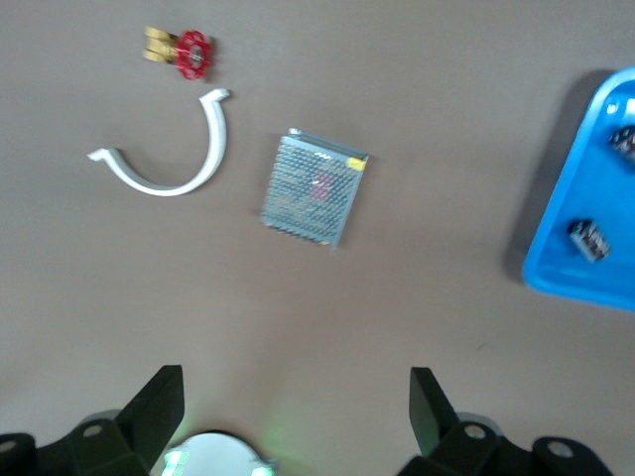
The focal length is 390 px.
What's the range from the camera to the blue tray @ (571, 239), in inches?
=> about 19.0 in
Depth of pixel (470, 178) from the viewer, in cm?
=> about 47.2 cm
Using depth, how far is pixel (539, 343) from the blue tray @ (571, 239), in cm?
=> about 16.0 cm
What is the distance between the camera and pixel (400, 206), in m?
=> about 0.494 m
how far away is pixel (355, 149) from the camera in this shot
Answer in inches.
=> about 18.6 in
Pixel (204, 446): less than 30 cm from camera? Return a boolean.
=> false
